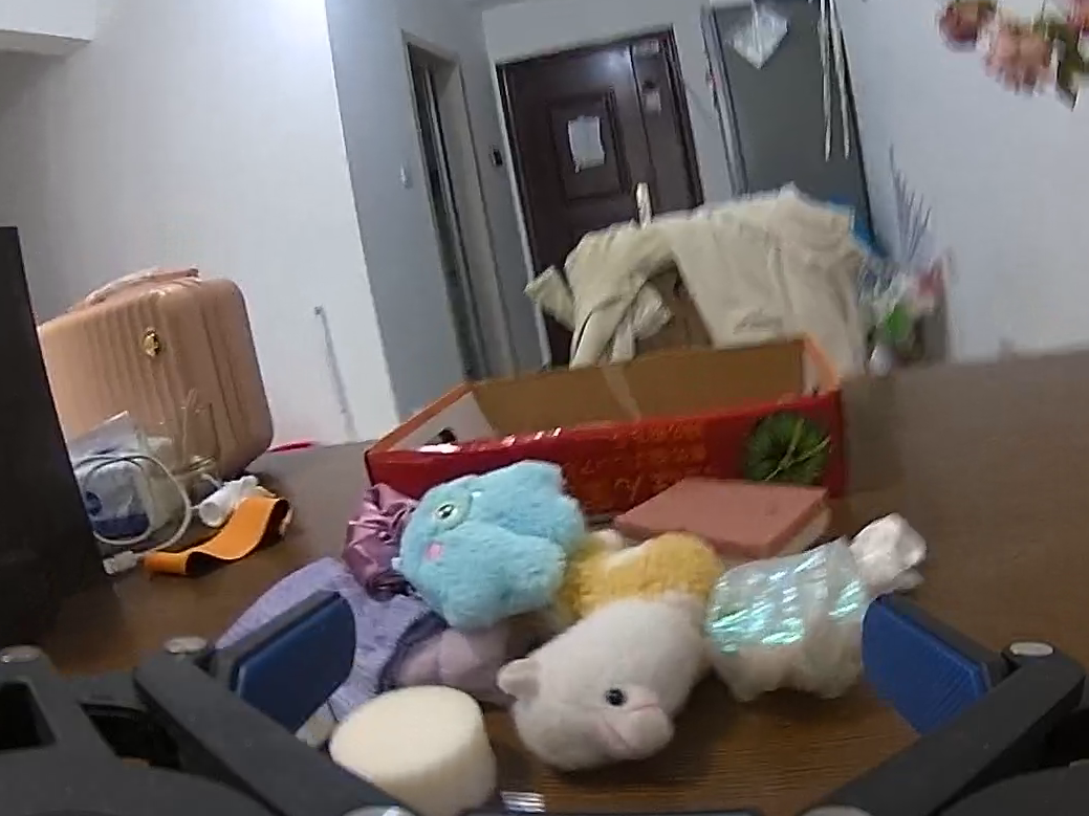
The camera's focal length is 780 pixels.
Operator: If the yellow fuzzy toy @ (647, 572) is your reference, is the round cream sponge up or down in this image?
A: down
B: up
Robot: A: down
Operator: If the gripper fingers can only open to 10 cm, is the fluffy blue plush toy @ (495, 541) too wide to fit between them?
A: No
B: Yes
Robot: A: No
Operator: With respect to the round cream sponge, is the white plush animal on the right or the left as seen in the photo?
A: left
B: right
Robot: B: right
